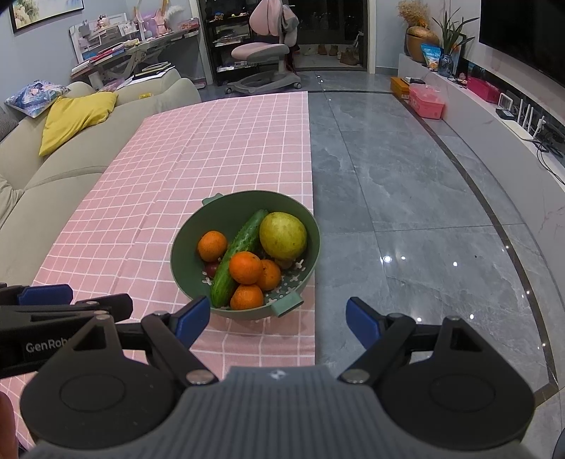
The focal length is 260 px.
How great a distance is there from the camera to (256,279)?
32.8 cm

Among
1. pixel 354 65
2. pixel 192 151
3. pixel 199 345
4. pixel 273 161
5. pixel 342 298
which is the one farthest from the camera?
pixel 354 65

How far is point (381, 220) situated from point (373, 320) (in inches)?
37.94

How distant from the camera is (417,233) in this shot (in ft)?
3.015

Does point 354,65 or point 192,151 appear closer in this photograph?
point 192,151

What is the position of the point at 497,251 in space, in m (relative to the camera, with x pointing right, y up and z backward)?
(0.887, -0.056, -0.807)

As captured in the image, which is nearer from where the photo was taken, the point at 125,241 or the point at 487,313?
the point at 125,241

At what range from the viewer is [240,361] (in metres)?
0.311

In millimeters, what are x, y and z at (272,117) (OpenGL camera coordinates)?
(-21, 366, -751)

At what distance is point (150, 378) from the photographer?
5.2 cm

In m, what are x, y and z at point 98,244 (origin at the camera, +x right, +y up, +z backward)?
(-0.389, -0.013, -0.477)

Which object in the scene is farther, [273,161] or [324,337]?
[324,337]

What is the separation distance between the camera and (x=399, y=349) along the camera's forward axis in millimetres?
69

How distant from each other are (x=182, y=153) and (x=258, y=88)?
1.545 meters

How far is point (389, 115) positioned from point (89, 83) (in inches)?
87.98

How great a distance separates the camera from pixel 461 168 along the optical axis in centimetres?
115.7

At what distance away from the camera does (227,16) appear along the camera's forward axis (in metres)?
1.802

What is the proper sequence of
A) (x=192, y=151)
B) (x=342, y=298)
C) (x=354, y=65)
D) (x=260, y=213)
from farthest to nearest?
(x=354, y=65) > (x=342, y=298) > (x=192, y=151) > (x=260, y=213)

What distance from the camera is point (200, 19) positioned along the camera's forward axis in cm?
185.2

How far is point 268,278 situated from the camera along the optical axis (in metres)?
0.353

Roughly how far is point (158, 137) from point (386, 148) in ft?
3.739

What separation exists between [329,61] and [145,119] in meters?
2.789

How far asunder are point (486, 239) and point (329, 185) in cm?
74.0
